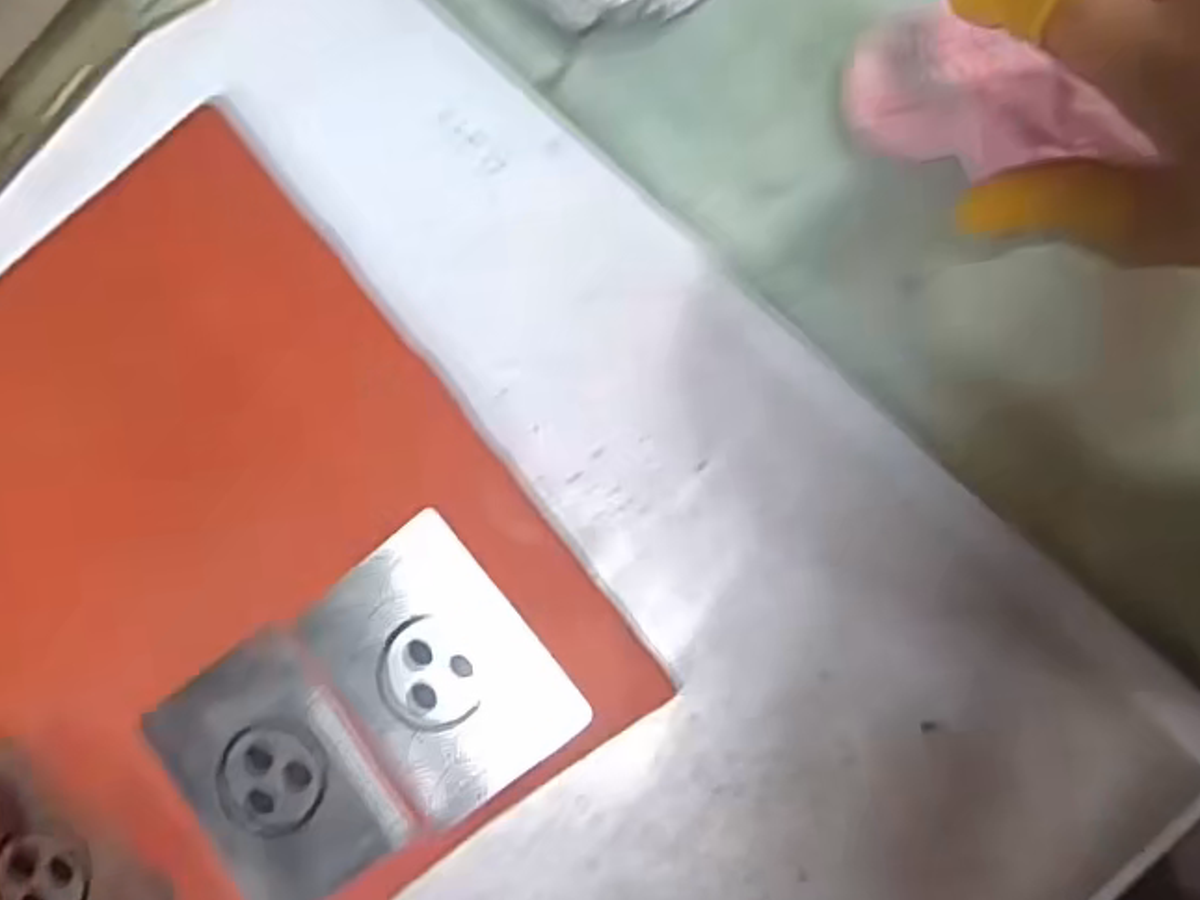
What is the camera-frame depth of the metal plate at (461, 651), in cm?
35.4
